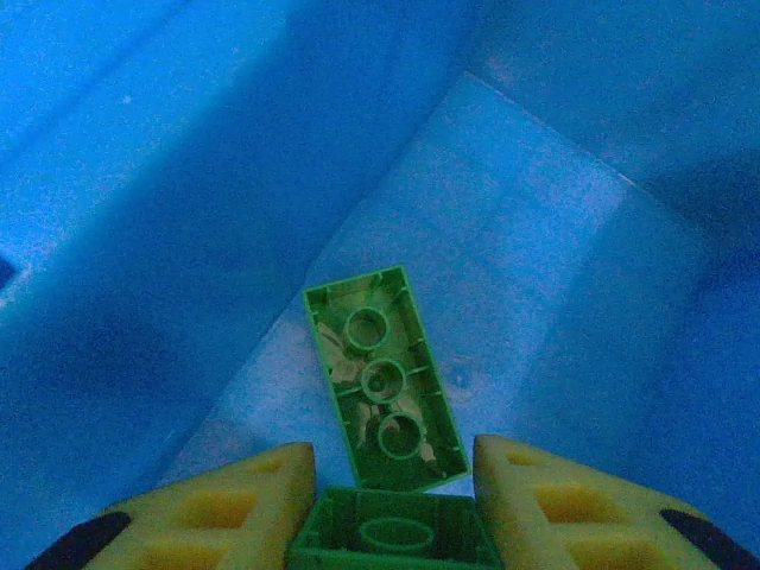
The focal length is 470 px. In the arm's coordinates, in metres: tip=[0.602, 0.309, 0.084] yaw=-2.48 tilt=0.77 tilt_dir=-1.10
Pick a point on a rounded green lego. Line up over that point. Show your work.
Rounded green lego: at (384, 377)
Spot straight below the gripper: (361, 453)
Offset right in the picture: about 0.006 m
Offset up in the picture: about 0.022 m
Picture right, in the arm's axes = (cos(yaw), sin(yaw)) = (cos(-2.48), sin(-2.48)) = (-0.789, -0.614)
Picture up, in the arm's axes = (-sin(yaw), cos(yaw)) = (0.614, -0.789)
Move = offset right * picture right + offset up * picture up = 0.006 * (-0.789, -0.614) + 0.022 * (0.614, -0.789) = (0.009, -0.021) m
New position = tip + move = (0.602, 0.309) + (0.009, -0.021) = (0.611, 0.288) m
Distance to move = sqrt(0.009^2 + (-0.021)^2) = 0.023 m
Lined up before the move (within 0.02 m)? 0.023 >= 0.02, so no
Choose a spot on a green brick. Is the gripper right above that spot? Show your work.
Green brick: at (405, 445)
Spot straight below the gripper: (361, 453)
Offset right in the picture: about 0.012 m
Offset up in the picture: about 0.002 m
Picture right, in the arm's axes = (cos(yaw), sin(yaw)) = (cos(-2.48), sin(-2.48)) = (-0.789, -0.614)
Picture up, in the arm's axes = (-sin(yaw), cos(yaw)) = (0.614, -0.789)
Move = offset right * picture right + offset up * picture up = 0.012 * (-0.789, -0.614) + 0.002 * (0.614, -0.789) = (-0.008, -0.009) m
New position = tip + move = (0.602, 0.309) + (-0.008, -0.009) = (0.594, 0.300) m
Distance to move = sqrt((-0.008)^2 + (-0.009)^2) = 0.012 m
Lined up (within 0.02 m)? 0.012 < 0.02, so yes
